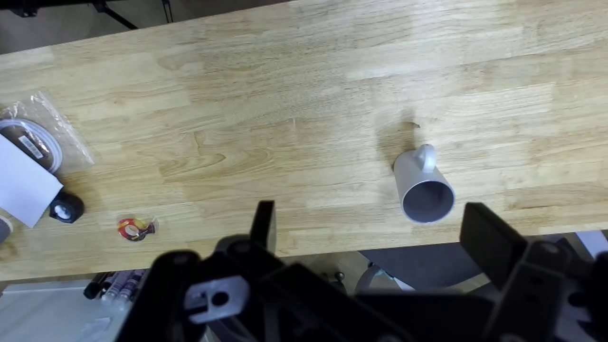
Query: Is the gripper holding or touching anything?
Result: No, the gripper doesn't appear to be holding or touching anything.
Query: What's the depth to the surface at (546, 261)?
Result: About 109 mm.
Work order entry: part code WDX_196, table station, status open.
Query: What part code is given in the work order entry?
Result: WDX_196
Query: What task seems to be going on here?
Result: Probably reaching for the mug
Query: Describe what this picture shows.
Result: A view from above of a light wooden table with a grey mug lying on its side, a small wrapped item and some clutter at the left, with dark gripper fingers at the bottom.
